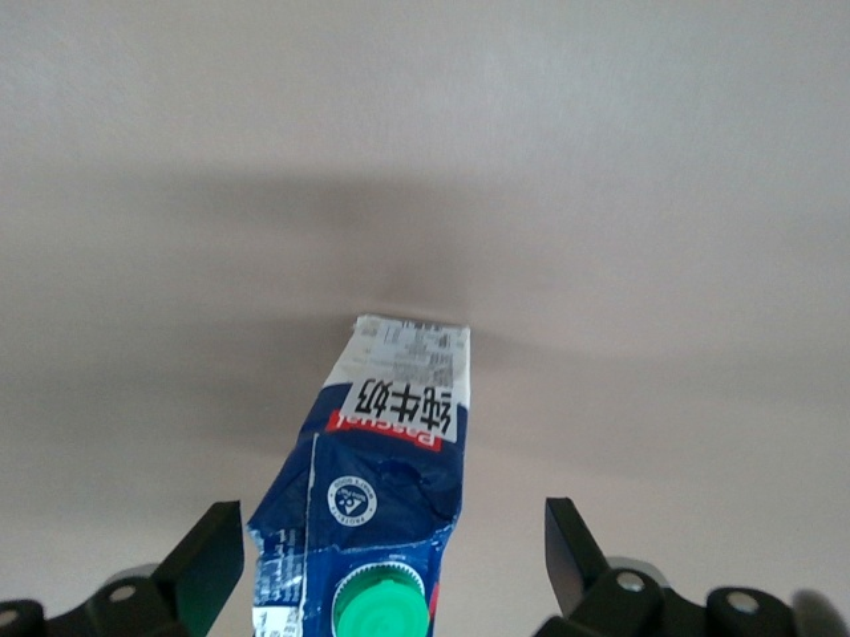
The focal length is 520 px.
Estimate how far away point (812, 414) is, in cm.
36.1
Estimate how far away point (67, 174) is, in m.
0.319
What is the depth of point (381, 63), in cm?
29.5
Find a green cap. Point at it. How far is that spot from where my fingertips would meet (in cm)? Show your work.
Where the fingertips would meet: pixel (394, 507), depth ~ 16.4 cm
Green cap: pixel (379, 603), depth ~ 16.2 cm
Ahead = object depth - fingertip depth = 16.2 - 16.4 = -0.2 cm
Right of the fingertips ~ -0.5 cm
Down from the fingertips ~ 3.0 cm
Distance = sqrt(ahead**2 + right**2 + down**2) = sqrt((-0.2)**2 + (-0.5)**2 + 3.0**2) = 3.0 cm
